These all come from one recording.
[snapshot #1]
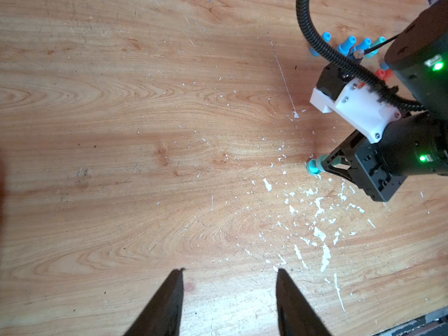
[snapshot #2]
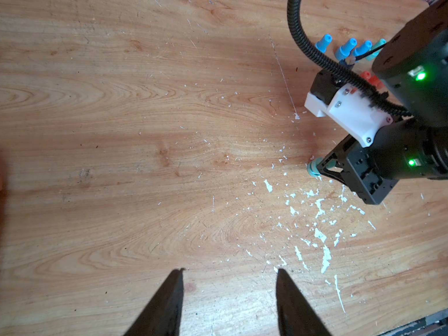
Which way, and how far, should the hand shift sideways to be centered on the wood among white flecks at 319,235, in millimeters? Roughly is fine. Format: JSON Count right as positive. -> {"right_mm": 148}
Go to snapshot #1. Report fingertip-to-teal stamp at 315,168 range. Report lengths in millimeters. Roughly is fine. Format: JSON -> {"result_mm": 281}
